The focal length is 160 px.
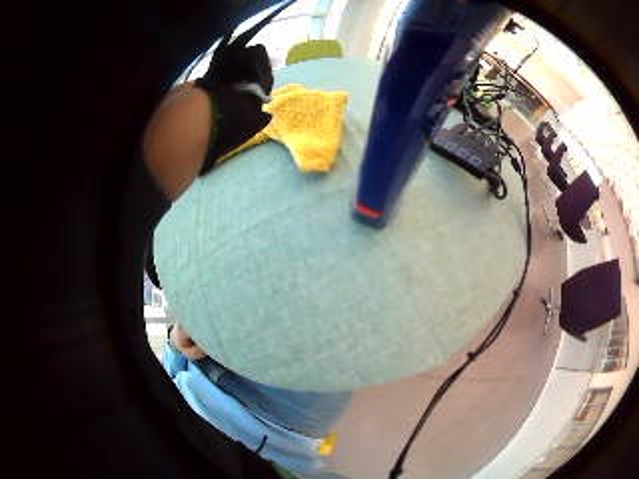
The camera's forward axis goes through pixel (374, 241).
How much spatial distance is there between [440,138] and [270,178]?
0.21 meters

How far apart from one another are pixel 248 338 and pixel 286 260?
0.09 metres

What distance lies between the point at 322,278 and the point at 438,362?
136 millimetres

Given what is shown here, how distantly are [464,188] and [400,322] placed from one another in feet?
0.55

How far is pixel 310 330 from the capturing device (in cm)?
11.8

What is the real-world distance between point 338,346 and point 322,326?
0.02 m

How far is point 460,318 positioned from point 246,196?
260 mm

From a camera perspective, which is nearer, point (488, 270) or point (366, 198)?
point (366, 198)

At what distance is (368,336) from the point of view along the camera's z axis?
0.402 ft

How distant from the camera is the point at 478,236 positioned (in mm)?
161

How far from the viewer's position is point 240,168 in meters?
0.15

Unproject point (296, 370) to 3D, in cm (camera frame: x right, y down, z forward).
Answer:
(-7.0, 11.5, 10.4)

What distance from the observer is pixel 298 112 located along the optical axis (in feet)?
0.50

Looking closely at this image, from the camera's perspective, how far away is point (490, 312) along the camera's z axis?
14.0cm

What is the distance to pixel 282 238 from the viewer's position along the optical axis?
0.14 m

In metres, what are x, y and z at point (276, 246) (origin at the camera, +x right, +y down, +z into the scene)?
(-0.090, 0.005, 0.133)

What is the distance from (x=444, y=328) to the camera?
0.13 metres

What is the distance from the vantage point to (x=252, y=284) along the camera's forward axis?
120mm

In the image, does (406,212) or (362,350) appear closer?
(362,350)

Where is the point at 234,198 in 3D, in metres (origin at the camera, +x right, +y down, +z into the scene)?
(-0.162, -0.050, 0.139)
